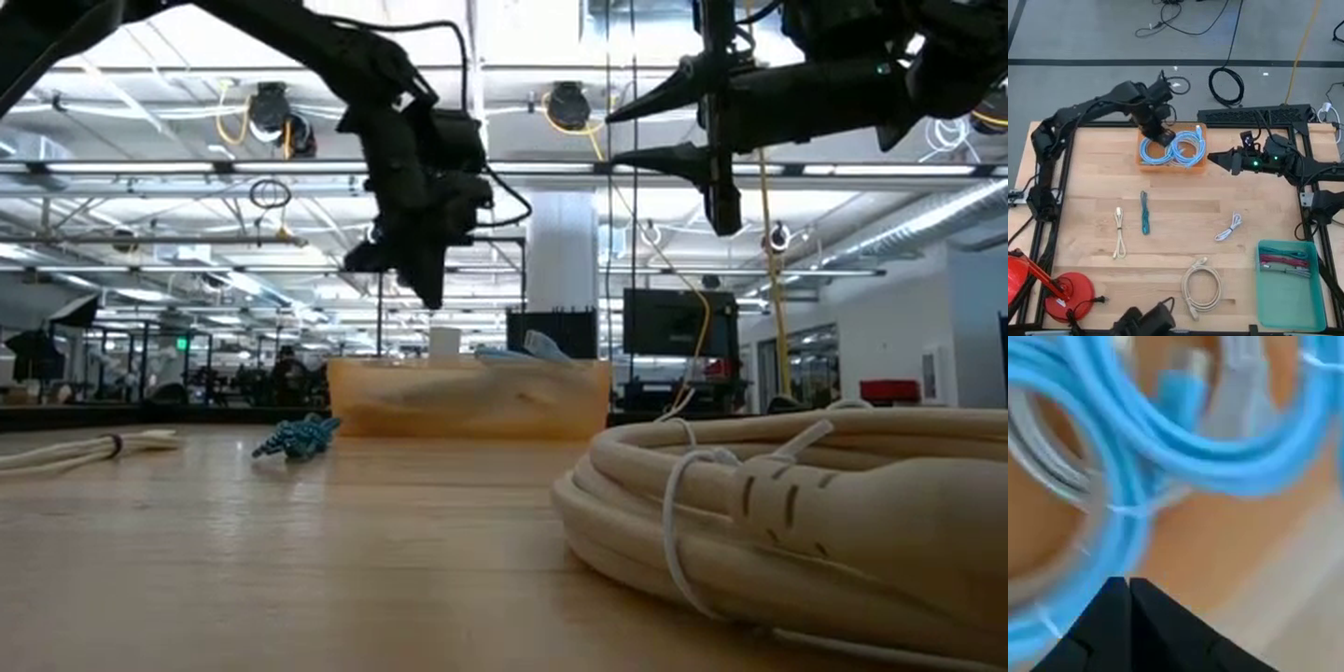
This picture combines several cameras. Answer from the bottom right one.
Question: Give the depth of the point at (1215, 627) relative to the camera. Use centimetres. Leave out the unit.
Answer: 27.1

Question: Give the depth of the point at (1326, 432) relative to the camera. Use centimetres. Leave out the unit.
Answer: 19.4

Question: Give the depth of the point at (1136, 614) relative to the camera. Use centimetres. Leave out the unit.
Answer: 8.7

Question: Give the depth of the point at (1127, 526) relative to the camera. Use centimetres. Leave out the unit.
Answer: 18.6

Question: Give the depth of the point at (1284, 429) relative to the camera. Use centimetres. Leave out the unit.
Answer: 19.0

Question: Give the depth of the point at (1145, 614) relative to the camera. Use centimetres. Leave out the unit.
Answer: 8.4

